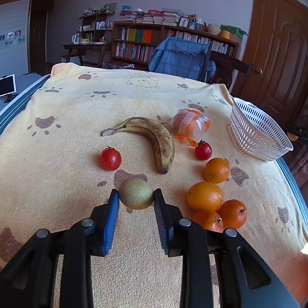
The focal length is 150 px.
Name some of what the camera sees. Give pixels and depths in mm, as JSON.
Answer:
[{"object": "banana", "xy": [153, 136], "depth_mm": 234}, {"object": "tabletop", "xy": [57, 144], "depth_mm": 201}]

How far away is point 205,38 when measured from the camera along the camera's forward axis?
113.7cm

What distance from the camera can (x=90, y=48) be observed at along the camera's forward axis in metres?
1.65

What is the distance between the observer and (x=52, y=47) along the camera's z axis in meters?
2.98

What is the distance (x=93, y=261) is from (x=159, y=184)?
0.399 ft

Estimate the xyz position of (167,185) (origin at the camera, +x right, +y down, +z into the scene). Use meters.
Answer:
(0.019, 0.041, 0.197)

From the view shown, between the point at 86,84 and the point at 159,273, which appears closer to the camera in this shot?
the point at 159,273

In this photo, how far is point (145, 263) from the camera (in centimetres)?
11.9

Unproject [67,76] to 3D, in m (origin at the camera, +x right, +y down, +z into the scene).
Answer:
(-0.268, -0.252, 0.389)

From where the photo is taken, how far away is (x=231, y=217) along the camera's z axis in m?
0.15

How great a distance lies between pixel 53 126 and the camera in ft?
0.74

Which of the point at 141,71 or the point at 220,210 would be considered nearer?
the point at 220,210

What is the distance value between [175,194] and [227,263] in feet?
0.46

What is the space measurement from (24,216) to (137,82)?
0.43 m

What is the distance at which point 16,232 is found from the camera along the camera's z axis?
0.314 ft

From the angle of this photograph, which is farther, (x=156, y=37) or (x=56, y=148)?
(x=156, y=37)

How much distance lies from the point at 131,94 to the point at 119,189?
0.964 feet

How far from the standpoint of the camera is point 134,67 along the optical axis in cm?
149.5
